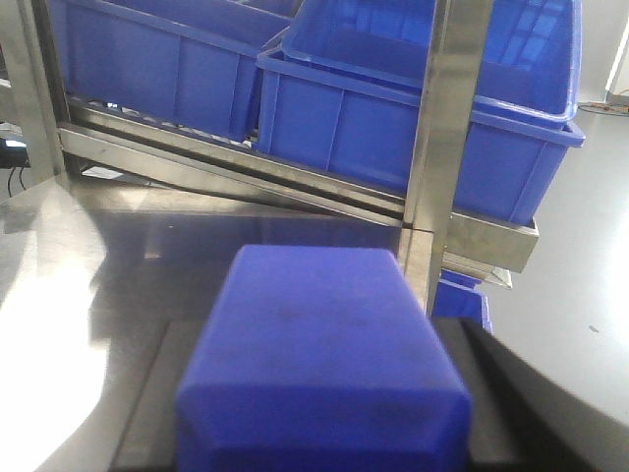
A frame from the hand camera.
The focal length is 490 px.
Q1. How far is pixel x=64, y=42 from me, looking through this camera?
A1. 800 mm.

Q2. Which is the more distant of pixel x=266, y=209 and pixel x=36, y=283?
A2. Pixel x=266, y=209.

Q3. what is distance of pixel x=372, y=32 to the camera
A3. 944 mm.

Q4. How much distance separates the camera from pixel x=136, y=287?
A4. 532 mm.

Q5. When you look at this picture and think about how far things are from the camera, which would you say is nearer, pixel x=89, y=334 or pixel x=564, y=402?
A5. Pixel x=564, y=402.

